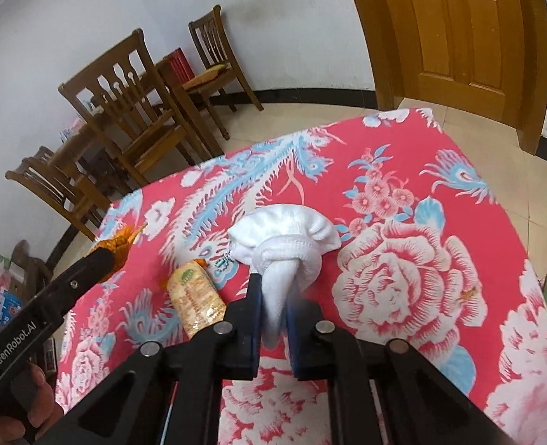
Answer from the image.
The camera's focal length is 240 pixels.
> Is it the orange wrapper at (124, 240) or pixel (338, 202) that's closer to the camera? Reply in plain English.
Comparing how far the orange wrapper at (124, 240) and pixel (338, 202) are from the camera, the nearer is the orange wrapper at (124, 240).
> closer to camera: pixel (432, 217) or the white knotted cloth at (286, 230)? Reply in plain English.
Of the white knotted cloth at (286, 230) and pixel (432, 217), the one nearer the lens is the white knotted cloth at (286, 230).
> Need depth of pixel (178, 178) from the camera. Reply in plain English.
Pixel (178, 178) sits 35.5 centimeters from the camera.
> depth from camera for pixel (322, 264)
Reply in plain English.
Seen from the camera, pixel (322, 264) lies at a depth of 18.0 centimeters.
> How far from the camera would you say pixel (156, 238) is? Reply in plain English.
From the viewpoint of this photo, pixel (156, 238) is 27.9 centimeters away.
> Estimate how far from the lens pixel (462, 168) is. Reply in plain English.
From where the picture was taken, pixel (462, 168) is about 17.8 centimeters away.
